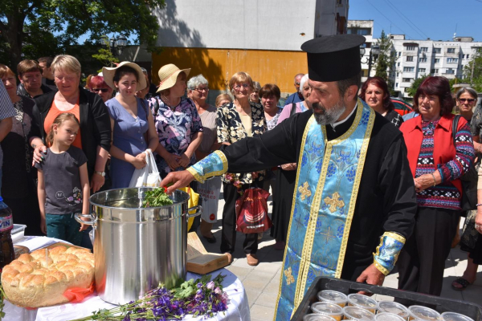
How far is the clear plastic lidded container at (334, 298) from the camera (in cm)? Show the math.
Edges: (318, 293), (347, 301)
Physical span ≈ 11.4 cm
Apparent span = √((347 − 318)² + (301 − 293)²) = 30 px
Focal length ≈ 400 px
Distance = focal length × physical span / apparent span = 400 × 11.4 / 30 = 152.0 cm
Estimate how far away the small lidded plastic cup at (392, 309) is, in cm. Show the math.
Edges: (378, 303), (408, 314)
Physical span ≈ 11.5 cm
Apparent span = √((408 − 378)² + (314 − 303)²) = 32 px
Distance = focal length × physical span / apparent span = 400 × 11.5 / 32 = 143.8 cm
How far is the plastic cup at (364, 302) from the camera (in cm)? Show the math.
Edges: (347, 296), (377, 307)
Physical span ≈ 11.8 cm
Apparent span = √((377 − 347)² + (307 − 296)²) = 32 px
Distance = focal length × physical span / apparent span = 400 × 11.8 / 32 = 147.5 cm
